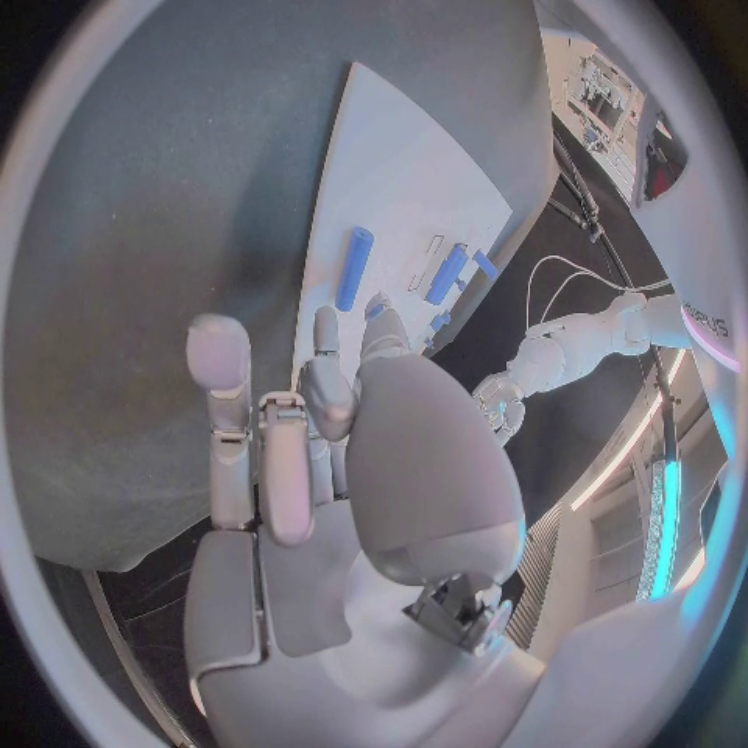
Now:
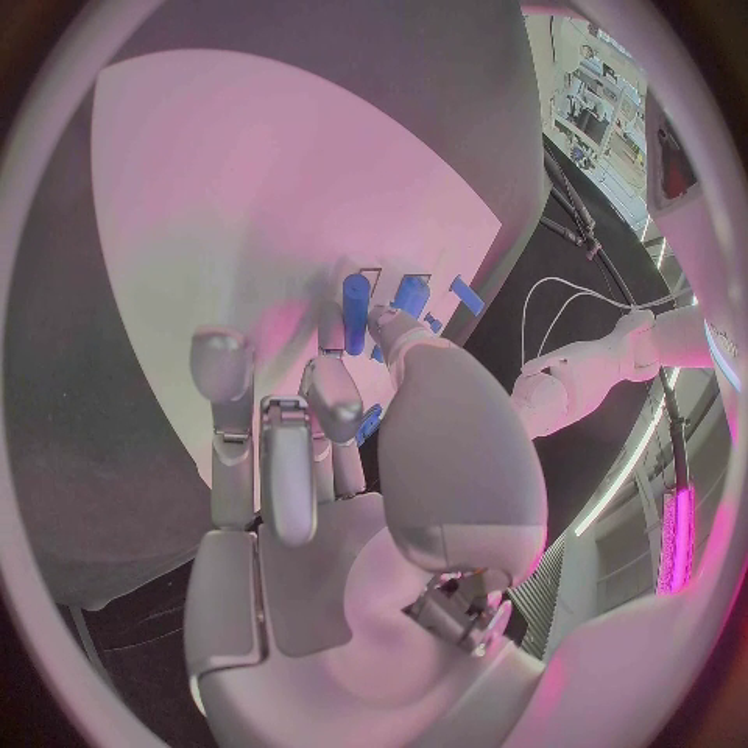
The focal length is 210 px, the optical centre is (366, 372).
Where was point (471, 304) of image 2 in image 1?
[487, 270]
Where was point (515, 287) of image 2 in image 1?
[522, 259]
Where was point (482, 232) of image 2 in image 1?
[498, 214]
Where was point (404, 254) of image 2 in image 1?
[449, 230]
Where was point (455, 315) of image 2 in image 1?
[474, 277]
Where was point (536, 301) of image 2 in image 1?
[541, 274]
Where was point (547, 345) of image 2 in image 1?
[550, 313]
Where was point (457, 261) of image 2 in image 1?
[479, 235]
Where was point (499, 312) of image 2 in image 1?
[507, 281]
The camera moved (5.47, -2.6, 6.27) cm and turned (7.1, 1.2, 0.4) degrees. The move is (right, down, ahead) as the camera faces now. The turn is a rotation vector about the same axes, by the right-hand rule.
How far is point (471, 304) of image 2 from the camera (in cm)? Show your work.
Match in image 1: (487, 270)
Lens distortion: too large to triangulate
Depth ≈ 22.4 cm
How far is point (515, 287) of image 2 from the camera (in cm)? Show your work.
Match in image 1: (522, 259)
Lens distortion: too large to triangulate
Depth ≈ 58.0 cm
